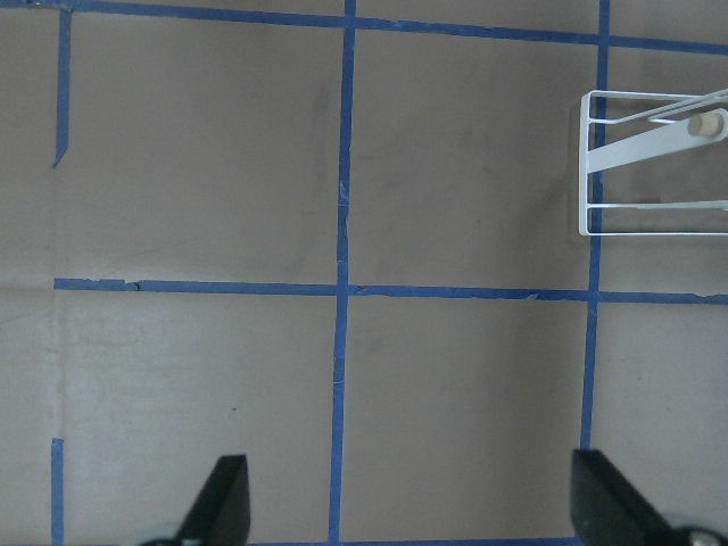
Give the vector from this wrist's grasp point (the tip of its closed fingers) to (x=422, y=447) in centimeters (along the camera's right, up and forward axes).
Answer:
(4.0, -10.4, 33.2)

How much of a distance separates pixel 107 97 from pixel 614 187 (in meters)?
0.462

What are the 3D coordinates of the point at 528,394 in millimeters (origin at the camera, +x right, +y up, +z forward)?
(152, -114, 498)

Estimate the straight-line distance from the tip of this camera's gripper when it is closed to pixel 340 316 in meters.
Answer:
0.322

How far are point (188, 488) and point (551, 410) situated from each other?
342 mm

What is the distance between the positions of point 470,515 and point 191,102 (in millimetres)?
454

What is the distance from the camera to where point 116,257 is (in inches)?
18.13

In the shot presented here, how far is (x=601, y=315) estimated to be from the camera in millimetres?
501

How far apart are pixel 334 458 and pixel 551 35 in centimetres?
43.6

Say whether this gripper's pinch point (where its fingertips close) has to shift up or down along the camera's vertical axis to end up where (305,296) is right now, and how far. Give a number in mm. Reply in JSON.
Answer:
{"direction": "up", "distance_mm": 37}

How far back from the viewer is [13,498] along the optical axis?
46.2cm

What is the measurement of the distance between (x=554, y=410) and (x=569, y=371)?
0.039 meters

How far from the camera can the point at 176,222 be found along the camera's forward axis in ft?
1.520

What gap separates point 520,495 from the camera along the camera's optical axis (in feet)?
1.647

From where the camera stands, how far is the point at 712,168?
502 mm

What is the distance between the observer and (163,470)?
0.472 metres

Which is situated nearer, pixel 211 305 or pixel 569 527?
pixel 211 305

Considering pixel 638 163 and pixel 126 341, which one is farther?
pixel 638 163

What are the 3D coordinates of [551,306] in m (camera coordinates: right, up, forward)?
(0.173, -0.031, 0.496)

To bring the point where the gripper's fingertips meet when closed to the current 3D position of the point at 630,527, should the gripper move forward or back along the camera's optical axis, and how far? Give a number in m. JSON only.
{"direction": "back", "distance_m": 0.049}

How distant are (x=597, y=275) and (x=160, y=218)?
15.83 inches

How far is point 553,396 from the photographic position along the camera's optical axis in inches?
19.69

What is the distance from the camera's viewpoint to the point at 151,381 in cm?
46.8

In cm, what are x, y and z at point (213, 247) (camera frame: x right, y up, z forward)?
(-13.5, 2.3, 46.7)
